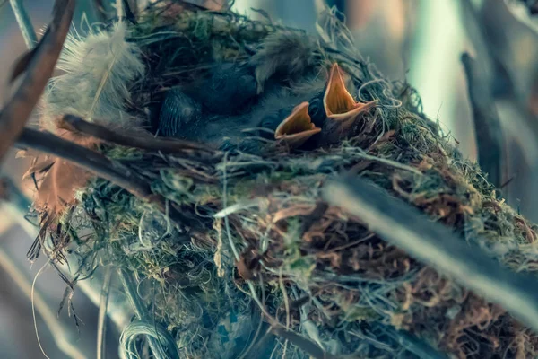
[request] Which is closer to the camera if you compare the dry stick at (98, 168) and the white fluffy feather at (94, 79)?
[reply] The dry stick.
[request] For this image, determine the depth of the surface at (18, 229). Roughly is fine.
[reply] Around 45 cm.
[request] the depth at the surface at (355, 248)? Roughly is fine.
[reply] Around 25 cm.
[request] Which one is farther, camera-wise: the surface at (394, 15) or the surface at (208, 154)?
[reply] The surface at (394, 15).
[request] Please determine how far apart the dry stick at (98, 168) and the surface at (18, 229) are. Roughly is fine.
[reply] Around 22 cm.
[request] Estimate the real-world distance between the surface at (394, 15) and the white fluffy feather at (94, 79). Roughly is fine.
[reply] Around 17 cm.
